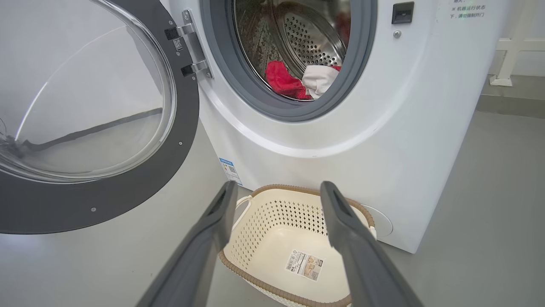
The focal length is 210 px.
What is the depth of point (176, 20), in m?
0.426
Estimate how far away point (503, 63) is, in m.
0.739
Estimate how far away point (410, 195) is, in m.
0.349
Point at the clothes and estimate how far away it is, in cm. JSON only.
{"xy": [285, 81], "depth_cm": 47.3}
